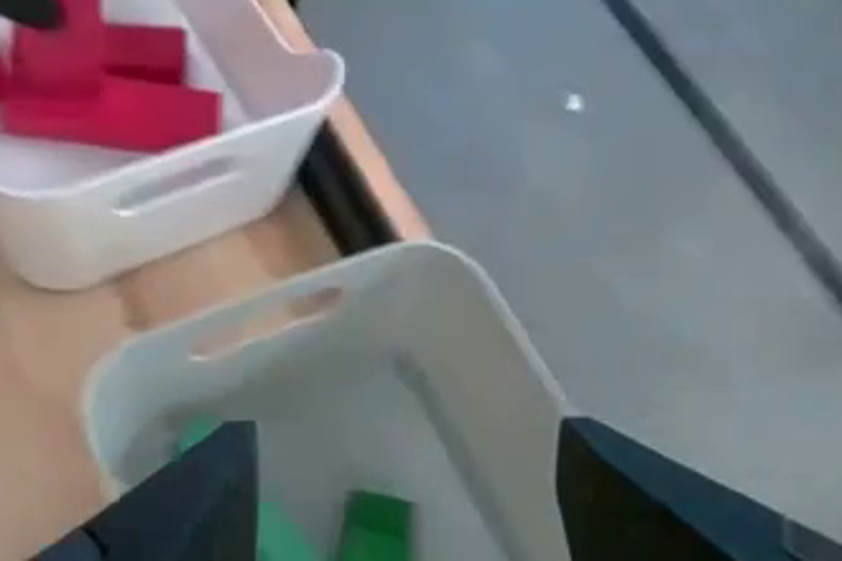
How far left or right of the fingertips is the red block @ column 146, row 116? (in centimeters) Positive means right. -9.8
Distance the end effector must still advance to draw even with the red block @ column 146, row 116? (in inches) 10.9
